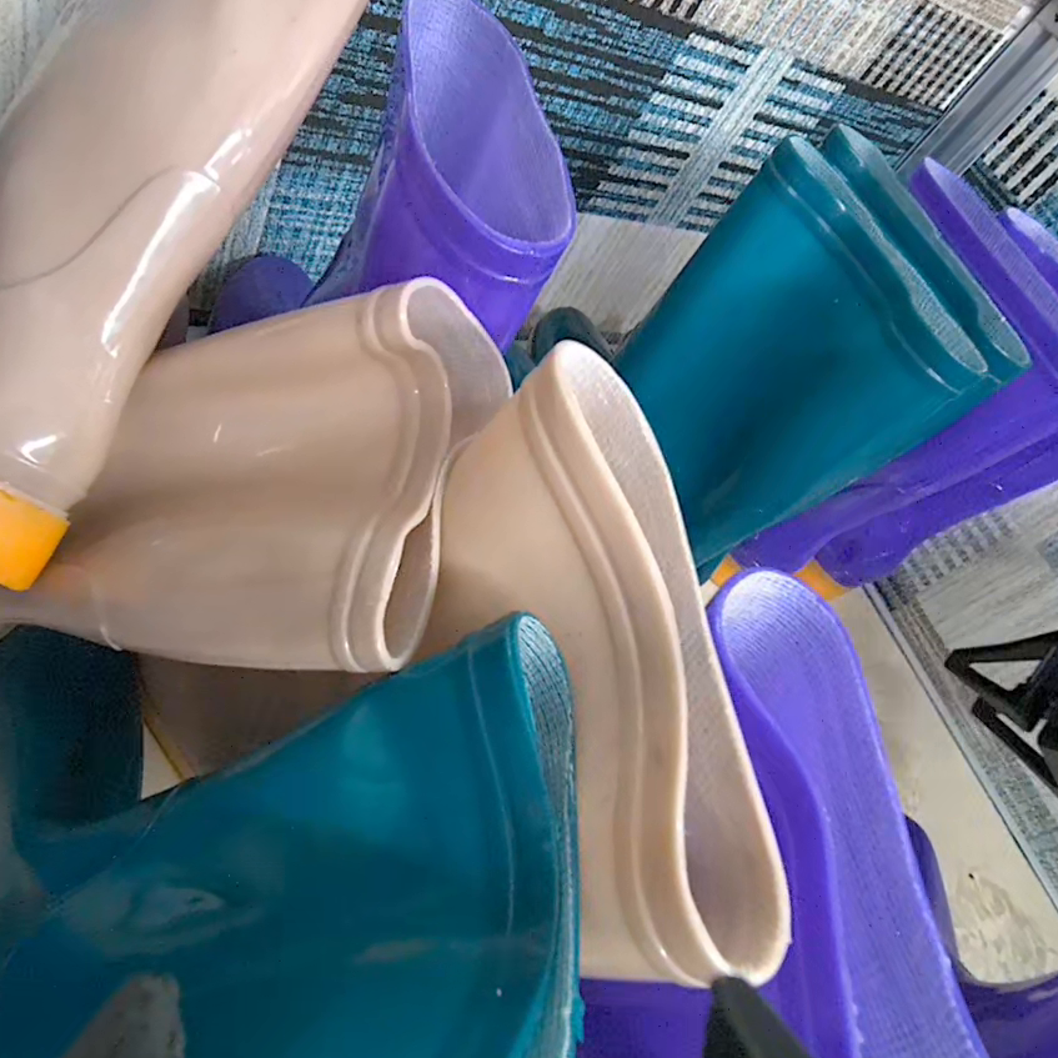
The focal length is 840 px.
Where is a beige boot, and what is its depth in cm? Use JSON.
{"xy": [247, 548], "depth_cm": 27.4}
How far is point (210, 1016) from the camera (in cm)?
22.2
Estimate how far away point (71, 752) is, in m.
0.335
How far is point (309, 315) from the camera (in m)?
0.299
